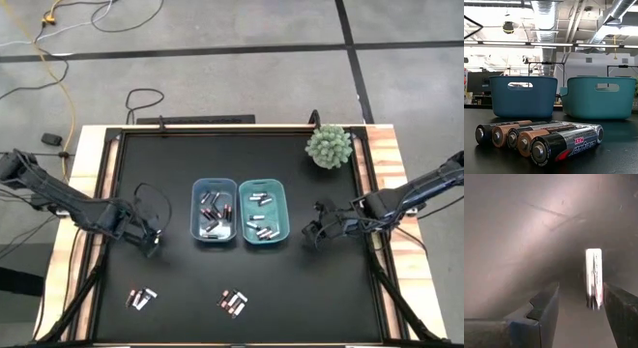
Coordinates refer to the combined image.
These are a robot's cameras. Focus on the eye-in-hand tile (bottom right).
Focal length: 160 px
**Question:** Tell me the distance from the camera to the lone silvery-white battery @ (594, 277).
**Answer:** 13.0 cm.

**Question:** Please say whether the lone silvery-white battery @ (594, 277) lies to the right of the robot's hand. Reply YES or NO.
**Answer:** YES.

